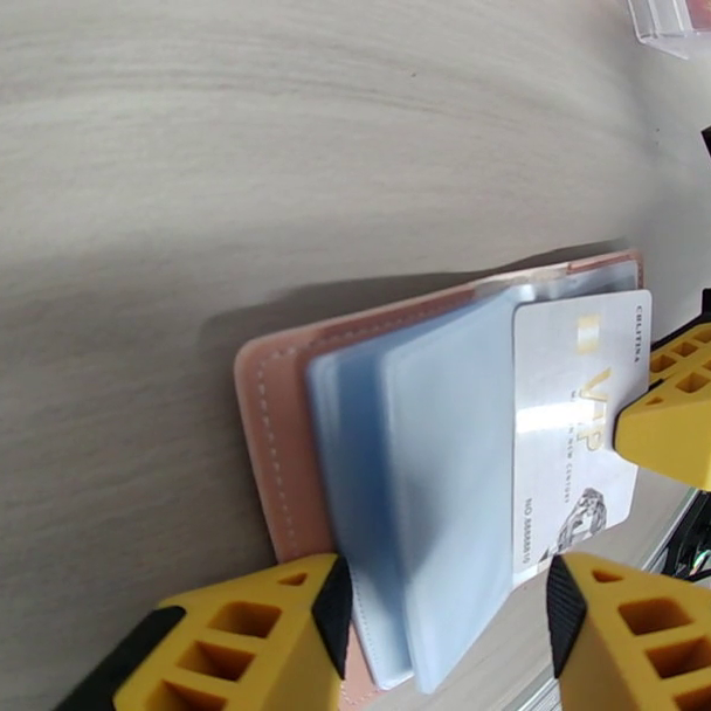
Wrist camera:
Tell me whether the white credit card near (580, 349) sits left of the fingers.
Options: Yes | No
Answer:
No
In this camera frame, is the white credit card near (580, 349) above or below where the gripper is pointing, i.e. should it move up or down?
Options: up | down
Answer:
up
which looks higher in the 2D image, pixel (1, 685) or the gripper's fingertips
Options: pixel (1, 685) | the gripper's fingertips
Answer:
the gripper's fingertips
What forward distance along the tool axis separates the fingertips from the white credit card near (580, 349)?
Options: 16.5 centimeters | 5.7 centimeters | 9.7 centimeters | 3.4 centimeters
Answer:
5.7 centimeters
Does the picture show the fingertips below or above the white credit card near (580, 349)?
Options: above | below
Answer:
below
